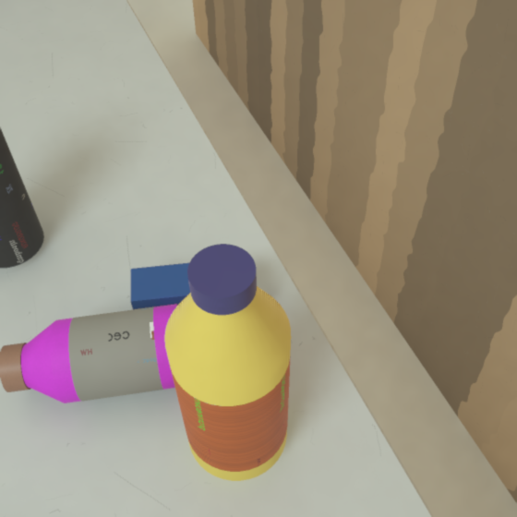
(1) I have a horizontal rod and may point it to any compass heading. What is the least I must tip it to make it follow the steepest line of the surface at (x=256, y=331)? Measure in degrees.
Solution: 61°.
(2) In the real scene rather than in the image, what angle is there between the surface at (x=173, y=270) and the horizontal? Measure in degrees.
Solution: 0°.
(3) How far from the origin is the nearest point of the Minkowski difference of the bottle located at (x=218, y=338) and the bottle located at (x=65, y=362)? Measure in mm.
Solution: 7 millimeters.
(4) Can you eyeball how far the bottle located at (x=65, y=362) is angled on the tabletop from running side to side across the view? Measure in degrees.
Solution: 9°.
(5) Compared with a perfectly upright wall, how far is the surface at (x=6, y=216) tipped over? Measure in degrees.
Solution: 0°.
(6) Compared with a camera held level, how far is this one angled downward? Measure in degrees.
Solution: 51°.
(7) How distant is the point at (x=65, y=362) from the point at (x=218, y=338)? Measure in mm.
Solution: 141 millimeters.
